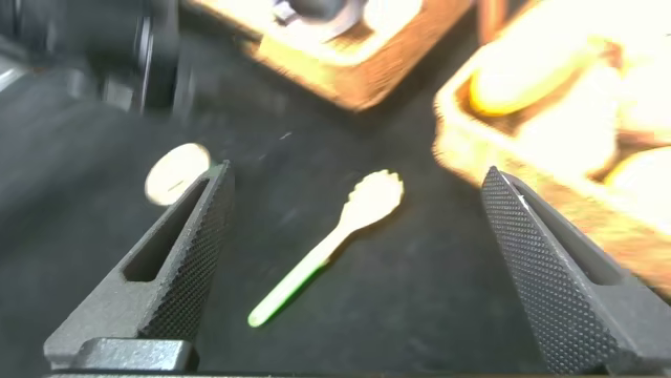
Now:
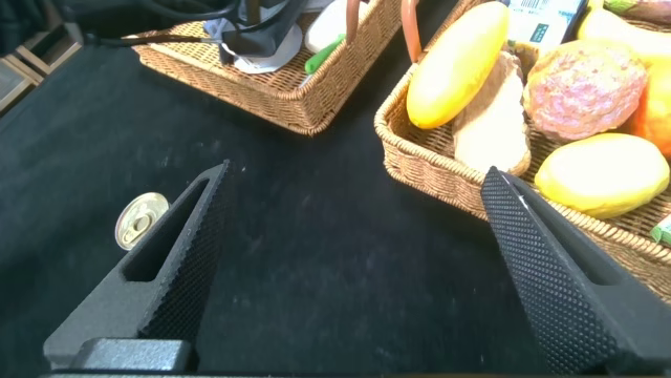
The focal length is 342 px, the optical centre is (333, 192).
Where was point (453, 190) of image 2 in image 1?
hidden
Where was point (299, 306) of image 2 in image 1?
[332, 282]
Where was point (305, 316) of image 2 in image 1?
[338, 294]
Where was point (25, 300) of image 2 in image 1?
[50, 239]
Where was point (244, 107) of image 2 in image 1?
[292, 74]
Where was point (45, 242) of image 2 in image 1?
[75, 184]
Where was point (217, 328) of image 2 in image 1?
[243, 293]
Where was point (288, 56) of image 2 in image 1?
[344, 26]
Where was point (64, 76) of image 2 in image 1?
hidden
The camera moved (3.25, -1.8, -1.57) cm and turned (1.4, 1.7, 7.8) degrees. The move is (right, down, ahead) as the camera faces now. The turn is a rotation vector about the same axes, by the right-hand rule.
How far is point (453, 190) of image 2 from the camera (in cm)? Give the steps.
Match in image 1: hidden, so can't triangulate
Depth by eye: about 29.7 cm
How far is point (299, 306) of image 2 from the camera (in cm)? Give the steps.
Match in image 1: (332, 282)
Lens distortion: small
Without the rotation = (332, 282) rotated by (-1.4, -1.7, -7.8) degrees = (335, 291)
Disparity in x = 335 - 299 = 36 px
Pixels from centre = 335 - 333 = 2 px
Depth = (focal length * move right - pixels from centre * move ahead) / disparity = (342 * 3.25 - 2 * (-1.57)) / 36 = (1111.5 - (-3.14)) / 36 = 1114.64 / 36 = 31.0 cm
